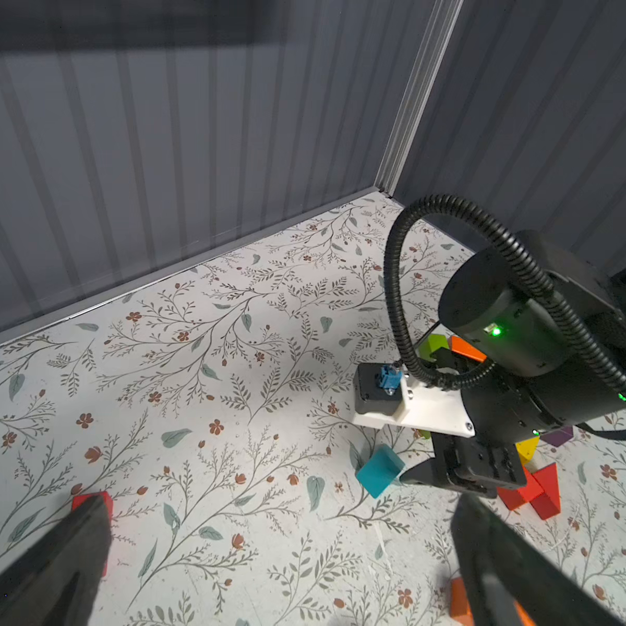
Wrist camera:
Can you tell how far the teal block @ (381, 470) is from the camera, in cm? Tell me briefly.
Looks like 37.3 cm.
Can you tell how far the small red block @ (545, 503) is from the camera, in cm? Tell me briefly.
Looks like 37.3 cm.
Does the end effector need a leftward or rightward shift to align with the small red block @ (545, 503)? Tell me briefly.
Right, as far as I can tell.
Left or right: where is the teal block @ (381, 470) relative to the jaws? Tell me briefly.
Should be right.
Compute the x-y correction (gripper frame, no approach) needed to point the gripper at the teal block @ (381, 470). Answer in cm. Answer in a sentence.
The alignment correction needed for the teal block @ (381, 470) in the end effector's frame is 10.9 cm to the right and 22.1 cm down.
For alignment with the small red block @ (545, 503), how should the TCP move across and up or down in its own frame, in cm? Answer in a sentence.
Move 28.4 cm to the right and 25.0 cm down.
